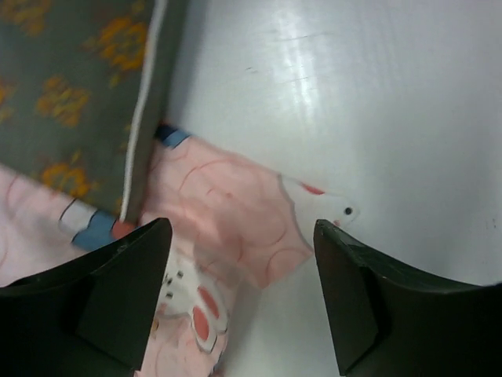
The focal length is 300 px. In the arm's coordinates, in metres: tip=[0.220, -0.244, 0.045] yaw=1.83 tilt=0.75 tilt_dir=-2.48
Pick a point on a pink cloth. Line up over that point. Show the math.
Pink cloth: at (243, 219)
Spot straight below the gripper: (262, 203)
Gap right in the picture ≈ -0.011 m
Gap up in the picture ≈ -0.011 m
Picture right, in the arm's axes = (cos(yaw), sin(yaw)) = (cos(1.83), sin(1.83)) = (-0.256, 0.967)
Picture up, in the arm's axes = (-sin(yaw), cos(yaw)) = (-0.967, -0.256)
Move = gap right × picture right + gap up × picture up = -0.011 × (-0.256, 0.967) + (-0.011) × (-0.967, -0.256) = (0.013, -0.008) m
Target = tip + move = (0.220, -0.244) + (0.013, -0.008) = (0.233, -0.252) m
Distance to move = √(0.013² + (-0.008)²) = 0.015 m
Lined up already (within 0.02 m)? 0.015 < 0.02, so yes
